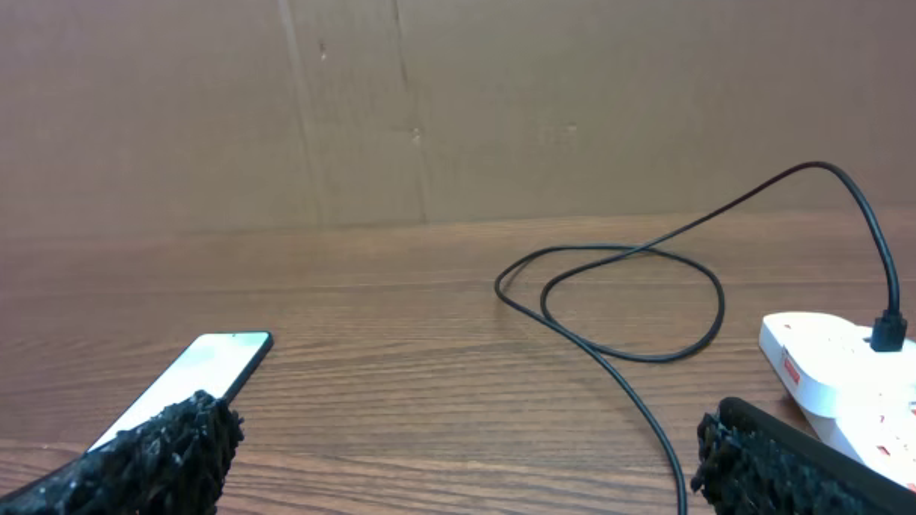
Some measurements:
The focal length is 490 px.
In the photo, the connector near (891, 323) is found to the right of the gripper.
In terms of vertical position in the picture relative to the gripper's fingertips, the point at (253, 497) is further down.
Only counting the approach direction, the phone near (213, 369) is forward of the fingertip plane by 25 cm.
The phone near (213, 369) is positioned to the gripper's left.
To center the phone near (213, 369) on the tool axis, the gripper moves 22 cm to the left and 19 cm down.
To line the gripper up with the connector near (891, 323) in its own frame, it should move 23 cm to the right and 8 cm down.
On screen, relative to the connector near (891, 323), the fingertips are lower.
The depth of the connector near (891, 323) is 26 cm.
